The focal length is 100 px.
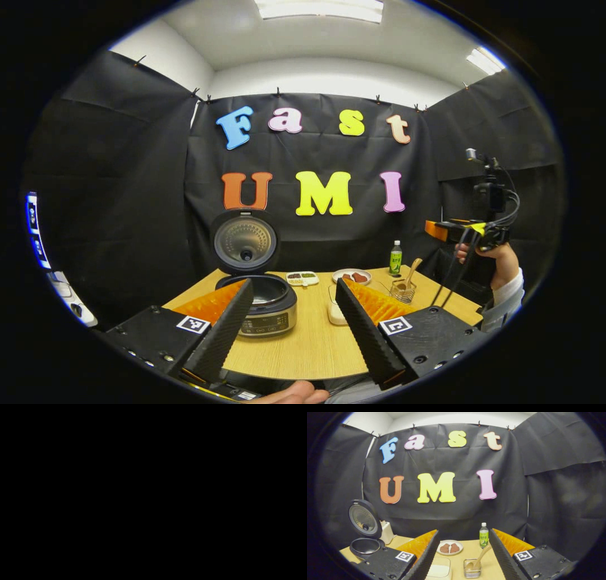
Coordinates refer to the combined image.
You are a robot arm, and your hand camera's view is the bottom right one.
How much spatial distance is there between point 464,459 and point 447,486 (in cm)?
36.6

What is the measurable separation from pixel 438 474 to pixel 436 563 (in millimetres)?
829

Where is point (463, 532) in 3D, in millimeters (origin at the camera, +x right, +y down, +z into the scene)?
(60, 393, 875)

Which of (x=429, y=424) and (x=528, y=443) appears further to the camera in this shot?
(x=429, y=424)

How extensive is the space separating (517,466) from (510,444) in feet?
1.145

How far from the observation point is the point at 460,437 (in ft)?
3.087

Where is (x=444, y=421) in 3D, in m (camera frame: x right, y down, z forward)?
(-0.184, -1.132, 0.956)

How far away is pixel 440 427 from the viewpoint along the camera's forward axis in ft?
3.034

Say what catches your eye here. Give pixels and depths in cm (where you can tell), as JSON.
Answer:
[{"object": "white container", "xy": [439, 571]}, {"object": "bottle", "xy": [483, 535], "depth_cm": 60.2}, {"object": "plate", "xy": [449, 548], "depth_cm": 62.4}, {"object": "wooden spoon", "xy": [478, 561], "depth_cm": 35.3}, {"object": "chopstick holder", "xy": [472, 572]}]

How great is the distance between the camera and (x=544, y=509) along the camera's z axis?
642mm

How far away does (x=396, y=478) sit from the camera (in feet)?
2.801

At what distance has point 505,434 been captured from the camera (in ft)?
3.000

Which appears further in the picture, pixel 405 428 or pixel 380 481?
pixel 405 428

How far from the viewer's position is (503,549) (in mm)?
84

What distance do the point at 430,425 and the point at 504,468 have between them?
105.7cm

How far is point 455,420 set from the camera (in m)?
0.969

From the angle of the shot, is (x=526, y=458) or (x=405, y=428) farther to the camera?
(x=405, y=428)

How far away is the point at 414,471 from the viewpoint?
2.934 feet
